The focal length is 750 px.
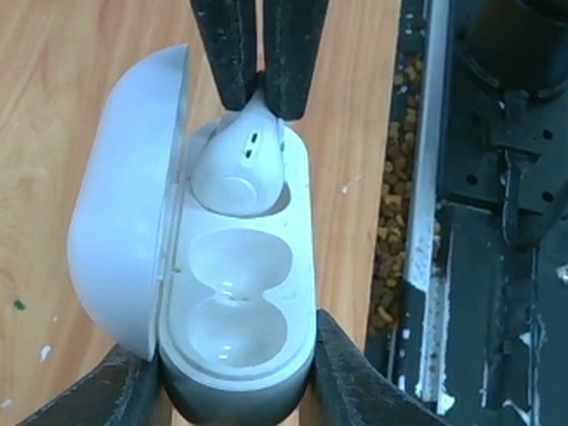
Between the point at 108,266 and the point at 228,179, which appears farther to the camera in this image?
the point at 228,179

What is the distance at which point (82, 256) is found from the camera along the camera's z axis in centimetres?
10.3

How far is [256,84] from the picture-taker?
0.127 metres

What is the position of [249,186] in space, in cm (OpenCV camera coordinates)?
(-0.6, -0.4, 12.8)

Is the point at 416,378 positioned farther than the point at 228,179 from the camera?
Yes

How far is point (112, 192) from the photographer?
10.7cm

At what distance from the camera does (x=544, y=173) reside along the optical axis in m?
0.395

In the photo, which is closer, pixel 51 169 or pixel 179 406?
pixel 179 406

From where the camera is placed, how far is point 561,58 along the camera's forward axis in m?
0.393

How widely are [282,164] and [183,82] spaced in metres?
0.023

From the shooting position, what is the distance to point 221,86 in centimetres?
12.3

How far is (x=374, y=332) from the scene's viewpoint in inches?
13.79

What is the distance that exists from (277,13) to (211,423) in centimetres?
6.1

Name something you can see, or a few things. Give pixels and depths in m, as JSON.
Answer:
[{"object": "white charging case", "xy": [235, 315], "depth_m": 0.115}]

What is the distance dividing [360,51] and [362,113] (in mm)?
45

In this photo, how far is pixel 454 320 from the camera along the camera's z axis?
35.6 cm

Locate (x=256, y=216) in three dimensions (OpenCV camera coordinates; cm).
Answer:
(-0.5, 0.1, 12.8)
